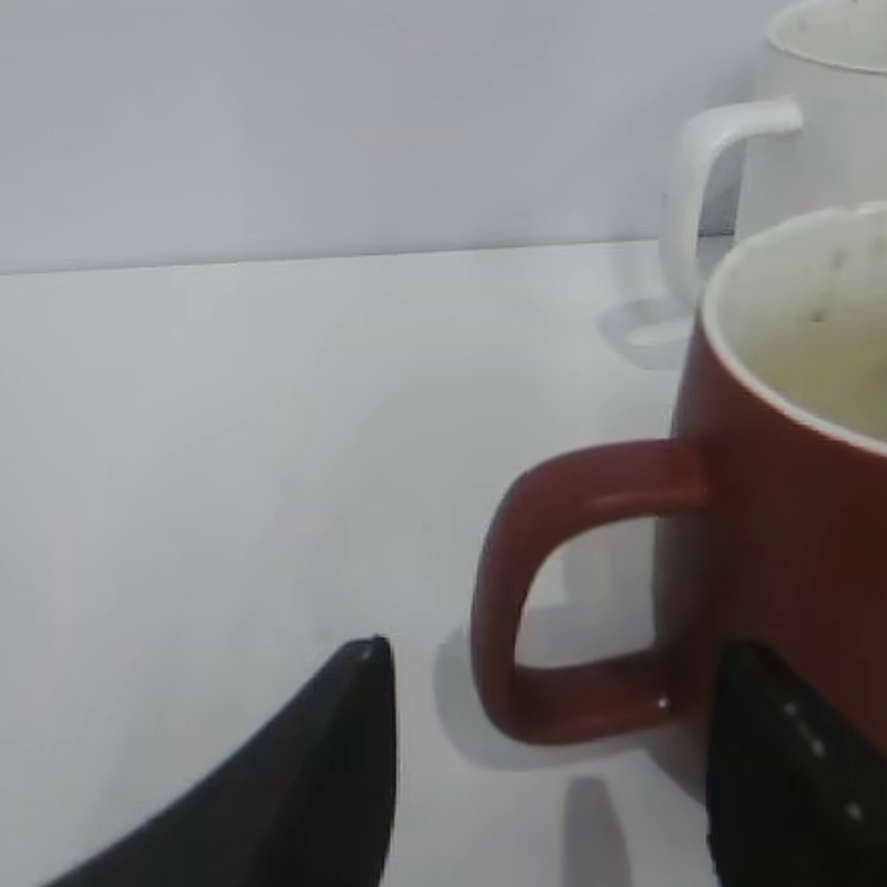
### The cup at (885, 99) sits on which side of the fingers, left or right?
right

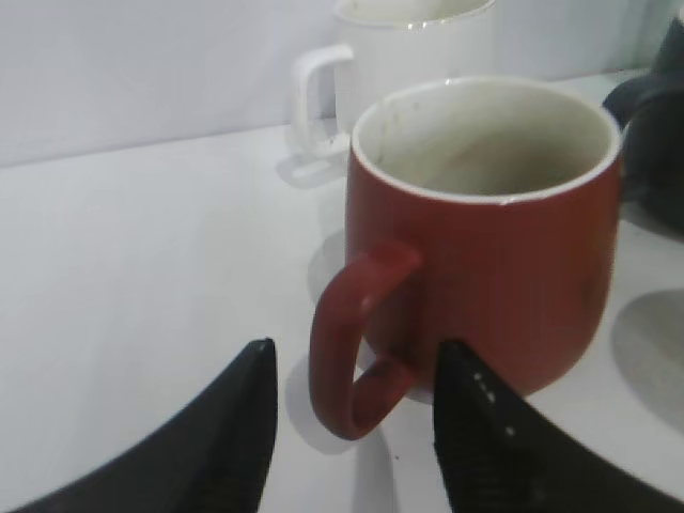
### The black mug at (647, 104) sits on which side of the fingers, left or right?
right

